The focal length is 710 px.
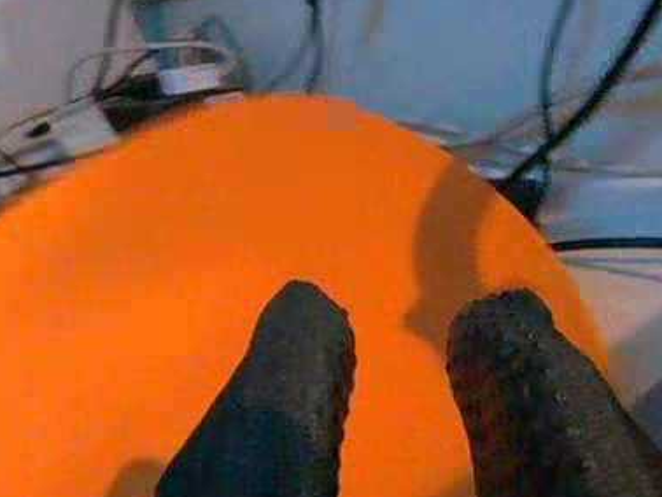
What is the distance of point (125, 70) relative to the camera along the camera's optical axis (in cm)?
65.7

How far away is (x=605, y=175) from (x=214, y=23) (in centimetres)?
41.6

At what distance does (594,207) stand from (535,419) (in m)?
0.351

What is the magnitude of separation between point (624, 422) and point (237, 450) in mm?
39

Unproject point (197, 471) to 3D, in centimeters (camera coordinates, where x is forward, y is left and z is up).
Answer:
(6.4, 1.2, -2.1)

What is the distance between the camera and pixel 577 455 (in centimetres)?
6.4

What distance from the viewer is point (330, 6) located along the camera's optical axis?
530mm

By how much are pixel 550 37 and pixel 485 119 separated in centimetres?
6.8

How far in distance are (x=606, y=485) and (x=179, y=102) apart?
541mm

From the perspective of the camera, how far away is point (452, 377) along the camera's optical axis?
3.96 inches

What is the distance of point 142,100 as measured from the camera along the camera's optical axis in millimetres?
586

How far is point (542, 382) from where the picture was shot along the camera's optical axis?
0.074 m

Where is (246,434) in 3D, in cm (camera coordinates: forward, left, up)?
(6.6, 0.8, -1.8)

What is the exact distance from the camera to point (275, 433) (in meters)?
0.067

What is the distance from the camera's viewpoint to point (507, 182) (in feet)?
1.215

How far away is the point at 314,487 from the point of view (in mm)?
63

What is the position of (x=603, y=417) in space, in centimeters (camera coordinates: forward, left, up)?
(6.8, -2.7, -1.7)
